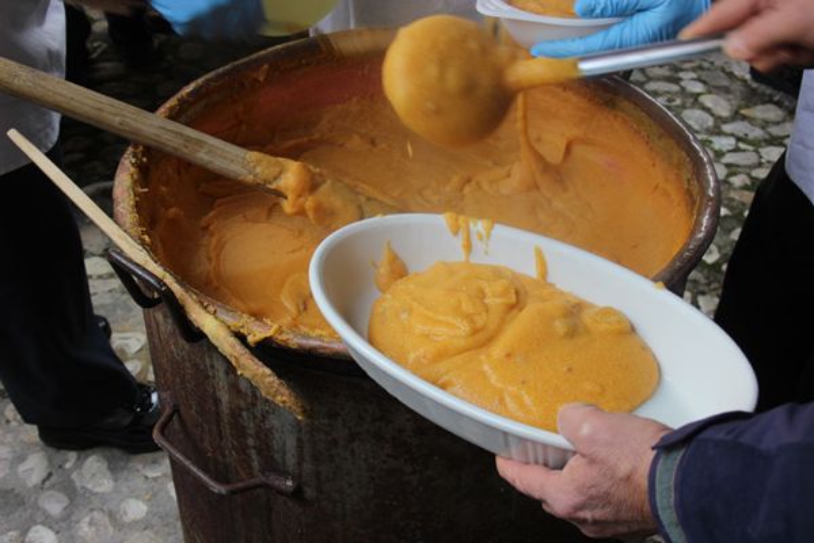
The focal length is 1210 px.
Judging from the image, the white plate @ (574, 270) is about thirty-eight centimetres long.
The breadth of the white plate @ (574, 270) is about eighteen centimetres.
